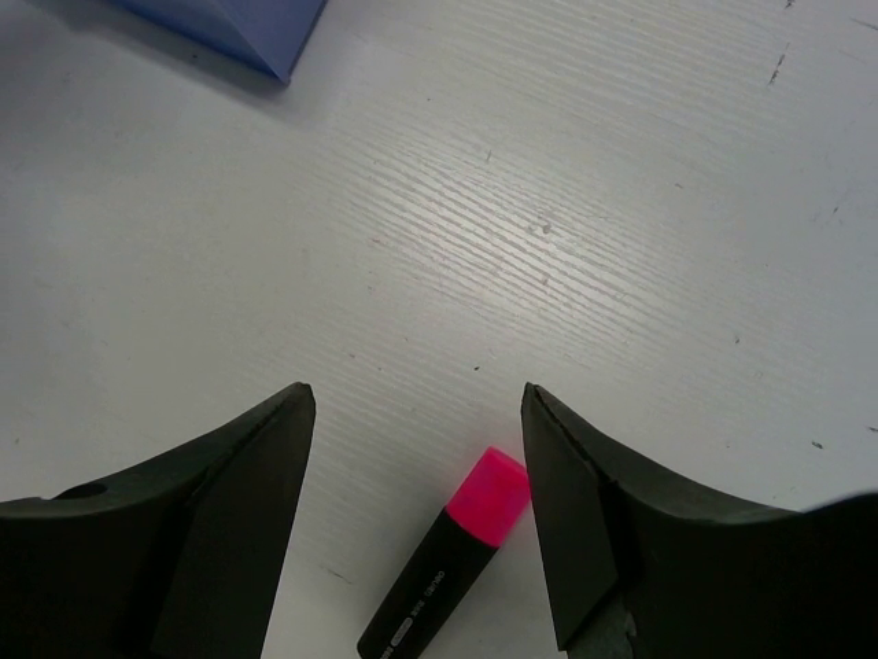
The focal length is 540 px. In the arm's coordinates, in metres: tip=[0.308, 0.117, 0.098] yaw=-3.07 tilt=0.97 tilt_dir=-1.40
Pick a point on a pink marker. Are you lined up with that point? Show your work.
Pink marker: pixel (483, 511)
Going straight down, the gripper lands at: (452, 390)
Error right in the image ~ 0.015 m
Error up in the image ~ -0.047 m
Image right, in the arm's axes = (cos(yaw), sin(yaw)) = (cos(-3.07), sin(-3.07)) = (-0.997, -0.072)
Image up, in the arm's axes = (-sin(yaw), cos(yaw)) = (0.072, -0.997)
Move = error right * image right + error up * image up = 0.015 * (-0.997, -0.072) + (-0.047) * (0.072, -0.997) = (-0.018, 0.046) m
Goal = tip + move = (0.308, 0.117) + (-0.018, 0.046) = (0.290, 0.163) m
Length of the move = sqrt((-0.018)**2 + 0.046**2) = 0.049 m
Lined up (within 0.02 m)? 0.049 >= 0.02, so no
